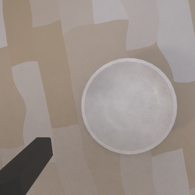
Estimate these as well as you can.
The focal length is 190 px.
The approach-axis offset between the TCP and the bowl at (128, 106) is 85mm.
